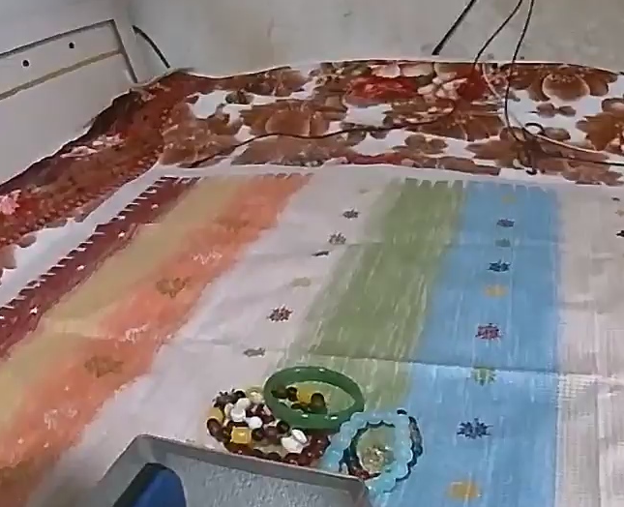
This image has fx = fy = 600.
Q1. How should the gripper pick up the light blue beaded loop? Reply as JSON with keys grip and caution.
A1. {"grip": "light pinch on a few beads at the outer edge", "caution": "lift slowly so it doesn't snag neighbouring beads or overstretch the string"}

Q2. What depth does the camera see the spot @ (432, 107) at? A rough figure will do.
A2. The spot @ (432, 107) sits about 42in away.

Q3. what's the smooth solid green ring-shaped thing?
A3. It looks like a green bangle.

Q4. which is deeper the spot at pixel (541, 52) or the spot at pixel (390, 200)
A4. The spot at pixel (541, 52), I'd say.

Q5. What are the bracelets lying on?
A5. They're lying on the striped cloth with small printed motifs.

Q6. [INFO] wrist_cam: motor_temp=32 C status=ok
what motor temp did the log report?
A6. 32 C

